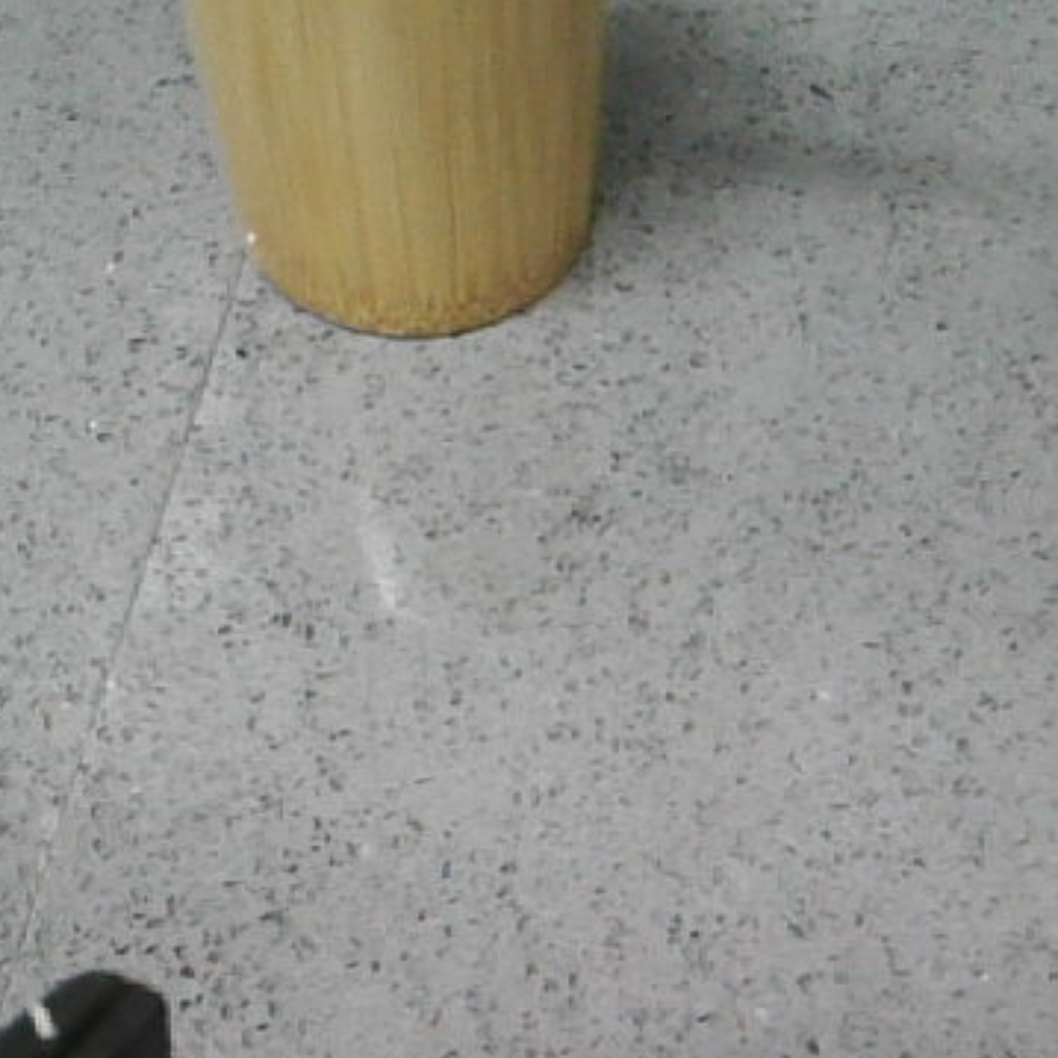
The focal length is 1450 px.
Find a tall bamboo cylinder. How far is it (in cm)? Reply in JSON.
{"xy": [408, 134], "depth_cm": 26.4}
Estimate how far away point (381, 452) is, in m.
0.30
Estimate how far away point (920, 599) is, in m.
0.29
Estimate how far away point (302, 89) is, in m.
0.26
